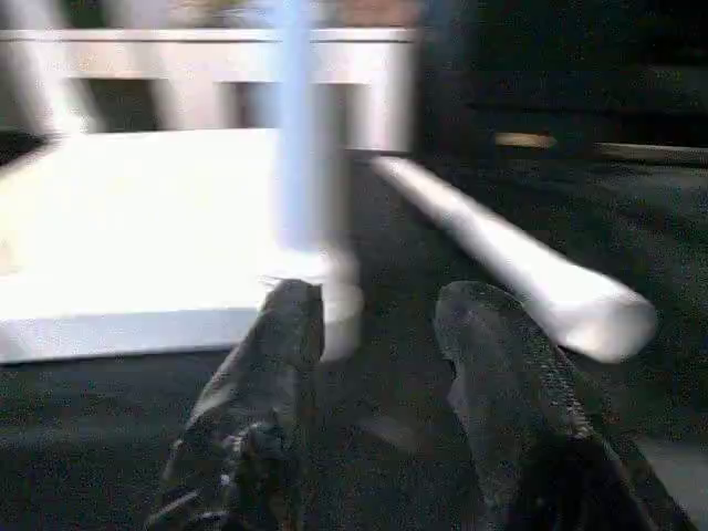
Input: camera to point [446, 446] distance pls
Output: 214 millimeters
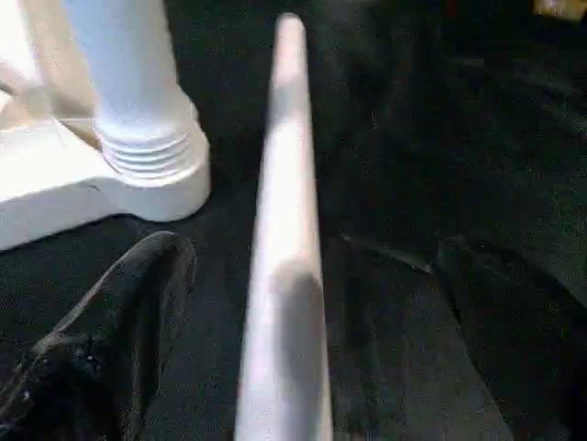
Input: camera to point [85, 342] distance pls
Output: 56 millimeters
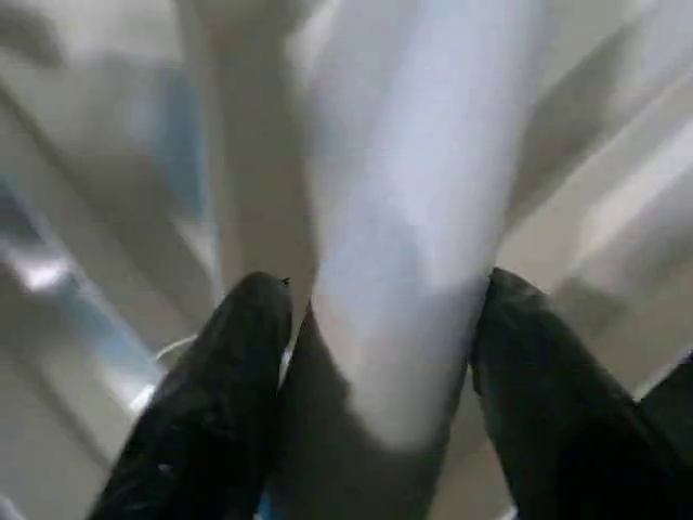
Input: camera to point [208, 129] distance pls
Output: 133 millimeters
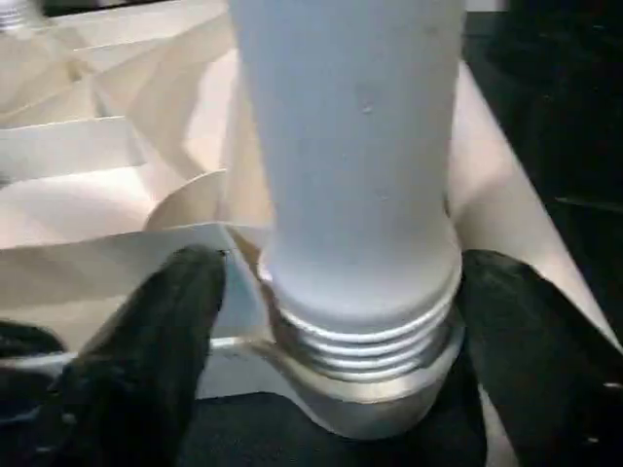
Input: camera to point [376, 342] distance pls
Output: 69 millimeters
